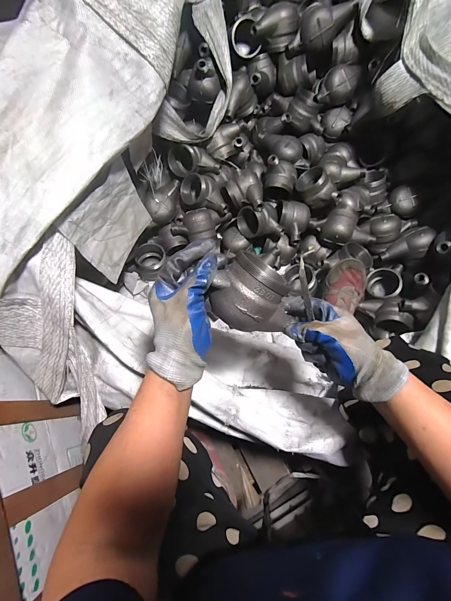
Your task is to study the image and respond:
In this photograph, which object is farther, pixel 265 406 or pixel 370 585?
pixel 265 406

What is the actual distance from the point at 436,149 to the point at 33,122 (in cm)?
82.4

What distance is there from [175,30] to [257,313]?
19.59 inches

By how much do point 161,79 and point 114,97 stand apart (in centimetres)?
8.8

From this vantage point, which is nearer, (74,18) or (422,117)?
(74,18)

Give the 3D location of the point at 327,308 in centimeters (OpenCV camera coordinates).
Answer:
(13.2, 1.0, 37.3)

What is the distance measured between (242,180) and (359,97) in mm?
388

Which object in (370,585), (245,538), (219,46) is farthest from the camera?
(219,46)

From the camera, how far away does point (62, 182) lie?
0.438m

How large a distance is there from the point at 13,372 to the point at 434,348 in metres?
0.767

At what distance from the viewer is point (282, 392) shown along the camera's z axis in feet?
1.754

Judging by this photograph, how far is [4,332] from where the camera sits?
0.475 metres

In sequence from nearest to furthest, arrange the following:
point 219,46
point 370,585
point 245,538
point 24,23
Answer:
point 370,585, point 245,538, point 24,23, point 219,46

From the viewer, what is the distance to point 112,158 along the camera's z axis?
0.481m

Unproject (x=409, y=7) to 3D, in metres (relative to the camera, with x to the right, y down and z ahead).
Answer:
(0.337, -0.539, 0.530)

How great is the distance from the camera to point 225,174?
75.7cm

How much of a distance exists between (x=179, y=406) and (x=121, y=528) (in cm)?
11.0

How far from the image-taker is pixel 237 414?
47.2cm

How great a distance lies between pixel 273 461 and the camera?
661mm

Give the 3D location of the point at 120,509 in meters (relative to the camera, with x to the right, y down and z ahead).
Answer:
(-0.093, 0.186, 0.257)

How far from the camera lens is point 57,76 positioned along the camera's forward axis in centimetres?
43.7

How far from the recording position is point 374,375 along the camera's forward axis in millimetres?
315

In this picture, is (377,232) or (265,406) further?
(377,232)
